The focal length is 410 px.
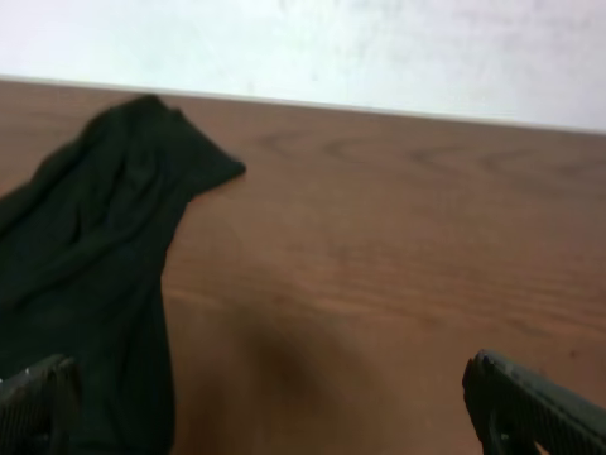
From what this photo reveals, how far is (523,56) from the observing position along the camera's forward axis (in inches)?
21.66

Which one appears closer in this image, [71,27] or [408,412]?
[408,412]

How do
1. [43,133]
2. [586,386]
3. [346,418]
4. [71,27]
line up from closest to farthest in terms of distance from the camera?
[346,418] < [586,386] < [43,133] < [71,27]

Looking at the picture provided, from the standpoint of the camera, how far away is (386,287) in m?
0.385

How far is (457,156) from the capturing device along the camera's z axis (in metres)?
0.547

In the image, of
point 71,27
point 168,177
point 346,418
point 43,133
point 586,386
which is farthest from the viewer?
point 71,27

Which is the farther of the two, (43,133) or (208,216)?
(43,133)

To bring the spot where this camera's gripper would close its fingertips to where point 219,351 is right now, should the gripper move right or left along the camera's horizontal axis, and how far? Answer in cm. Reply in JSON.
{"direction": "left", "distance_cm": 5.9}

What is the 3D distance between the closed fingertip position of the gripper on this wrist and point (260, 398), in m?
0.225

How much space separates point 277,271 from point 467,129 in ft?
1.240

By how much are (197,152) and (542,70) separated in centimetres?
46.7

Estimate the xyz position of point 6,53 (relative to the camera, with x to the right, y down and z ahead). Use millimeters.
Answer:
(-409, -240, 534)

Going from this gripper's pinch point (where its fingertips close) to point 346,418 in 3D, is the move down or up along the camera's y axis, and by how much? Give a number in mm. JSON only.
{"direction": "down", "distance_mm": 105}

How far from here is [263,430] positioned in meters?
0.284

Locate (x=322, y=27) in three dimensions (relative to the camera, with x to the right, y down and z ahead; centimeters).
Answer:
(2.4, -25.3, 52.0)

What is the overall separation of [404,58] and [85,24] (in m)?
0.420

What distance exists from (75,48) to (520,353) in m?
0.627

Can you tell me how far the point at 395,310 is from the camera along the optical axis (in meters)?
0.369

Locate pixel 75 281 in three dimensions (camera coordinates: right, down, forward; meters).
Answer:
(-0.187, 0.044, 0.324)

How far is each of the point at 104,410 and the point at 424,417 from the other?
0.748ft

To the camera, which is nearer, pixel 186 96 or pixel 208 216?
pixel 208 216

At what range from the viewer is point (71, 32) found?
517 mm

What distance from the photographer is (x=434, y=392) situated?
0.322m

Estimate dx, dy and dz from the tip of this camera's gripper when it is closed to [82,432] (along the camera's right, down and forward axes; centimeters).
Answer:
(-13.6, 10.0, 16.1)

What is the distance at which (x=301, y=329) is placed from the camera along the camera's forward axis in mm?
343

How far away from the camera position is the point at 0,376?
261 millimetres

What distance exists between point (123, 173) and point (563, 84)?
58.3 cm
